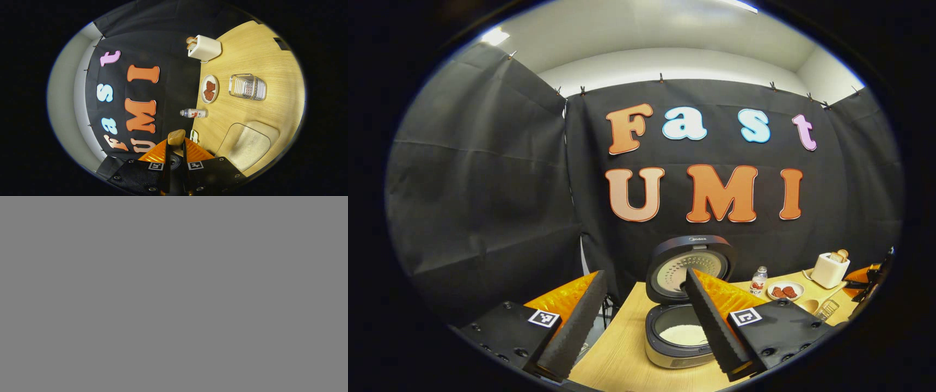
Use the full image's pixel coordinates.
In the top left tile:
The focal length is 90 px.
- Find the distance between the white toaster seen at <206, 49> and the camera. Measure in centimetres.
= 35.3
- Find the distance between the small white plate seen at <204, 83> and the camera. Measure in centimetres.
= 59.0
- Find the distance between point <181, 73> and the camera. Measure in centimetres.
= 73.9
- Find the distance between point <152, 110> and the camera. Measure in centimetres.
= 76.5
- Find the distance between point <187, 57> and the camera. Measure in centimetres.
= 71.0
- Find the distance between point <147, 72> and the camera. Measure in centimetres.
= 69.9
